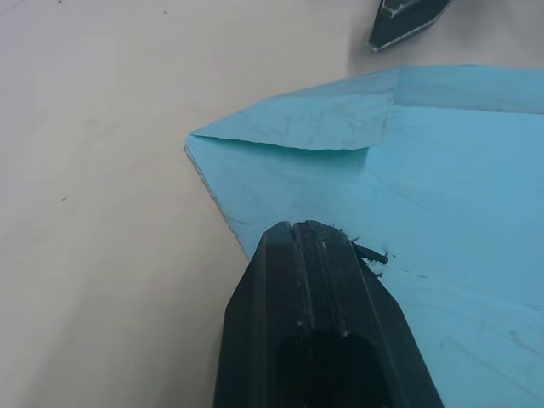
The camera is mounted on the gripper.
[request] How far is it from the spot at (229,315) over to the spot at (320,106) in inches? Tell me briefly.
[reply] Straight line: 3.4 inches.
[request] Estimate depth: the spot at (84,304). (in inches) Tell me briefly.
[reply] Maybe 3.8 inches.
[request] Distance, the spot at (298,125) to the spot at (464,249) in inches? Tell me briefly.
[reply] They're about 2.6 inches apart.
[request] What distance separates the spot at (272,144) from the spot at (84,304) in inches? Tell me briefly.
[reply] I'd say 3.0 inches.
[request] Need depth of the spot at (229,315) from the camera. (in inches) Tell me briefly.
[reply] 2.5 inches or so.
[request] Find the distance between the spot at (272,144) and the camera. (in inches) Tell me briefly.
[reply] It's about 4.6 inches away.
[request] Is the spot at (298,125) farther from the camera than the spot at (464,249), or is it the other way around? Tell me briefly.
[reply] It would be the spot at (298,125).
[request] Is it more than 2.4 inches from the camera to the spot at (320,106)? (Y/N)
[reply] Y
